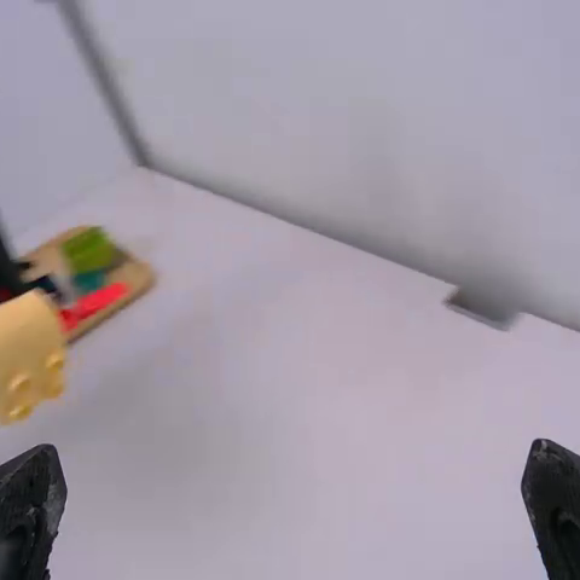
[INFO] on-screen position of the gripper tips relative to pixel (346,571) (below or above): above
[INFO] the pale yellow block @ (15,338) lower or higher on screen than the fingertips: higher
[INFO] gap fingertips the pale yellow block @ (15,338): 5.7 inches
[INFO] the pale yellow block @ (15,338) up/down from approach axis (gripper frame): down by 0.9 inches
